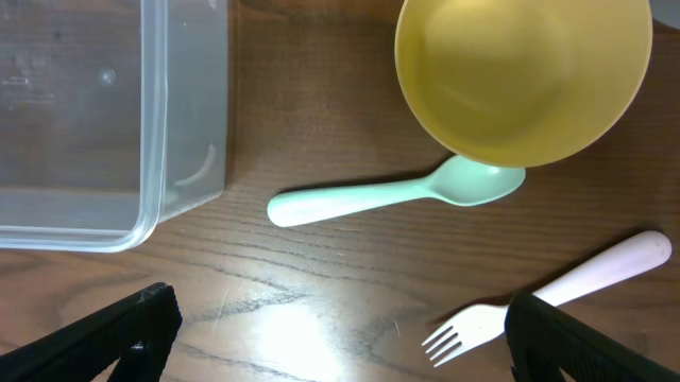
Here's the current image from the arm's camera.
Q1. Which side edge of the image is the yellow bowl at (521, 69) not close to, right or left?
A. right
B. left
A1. B

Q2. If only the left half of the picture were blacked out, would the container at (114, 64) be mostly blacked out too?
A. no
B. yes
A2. B

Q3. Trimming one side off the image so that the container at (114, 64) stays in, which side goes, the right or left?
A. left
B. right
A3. B

